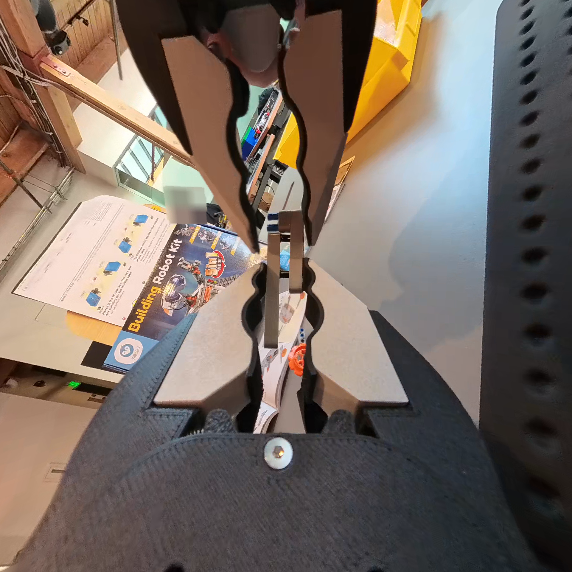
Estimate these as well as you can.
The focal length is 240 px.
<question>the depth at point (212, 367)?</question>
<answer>It's about 7.3 centimeters away.</answer>
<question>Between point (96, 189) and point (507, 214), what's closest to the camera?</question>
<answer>point (507, 214)</answer>
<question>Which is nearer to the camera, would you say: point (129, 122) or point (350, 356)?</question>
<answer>Point (350, 356), I think.</answer>
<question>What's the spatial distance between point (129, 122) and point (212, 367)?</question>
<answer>It's about 373.2 centimeters.</answer>
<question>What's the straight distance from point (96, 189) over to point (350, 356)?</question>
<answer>Looks like 543.5 centimeters.</answer>
